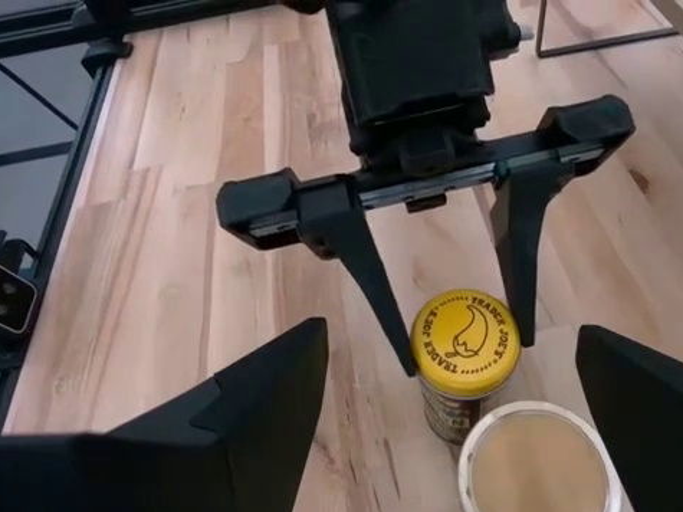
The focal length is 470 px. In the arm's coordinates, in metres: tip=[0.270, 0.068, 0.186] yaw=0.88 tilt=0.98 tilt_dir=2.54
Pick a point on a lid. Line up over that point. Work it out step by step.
Lid: at (465, 331)
Spot straight below the gripper: (468, 437)
Offset right in the picture ≈ 0.001 m
Offset up in the picture ≈ 0.045 m
Picture right, in the arm's axes = (cos(yaw), sin(yaw)) = (cos(0.88), sin(0.88)) = (0.637, 0.771)
Picture up, in the arm's axes = (-sin(yaw), cos(yaw)) = (-0.771, 0.637)
Move = offset right × picture right + offset up × picture up = 0.001 × (0.637, 0.771) + 0.045 × (-0.771, 0.637) = (-0.034, 0.029) m
Target = tip + move = (0.270, 0.068) + (-0.034, 0.029) = (0.236, 0.097) m
Distance to move = √((-0.034)² + 0.029²) = 0.045 m
Lined up before the move (within 0.02 m)? 0.045 ≥ 0.02, so no
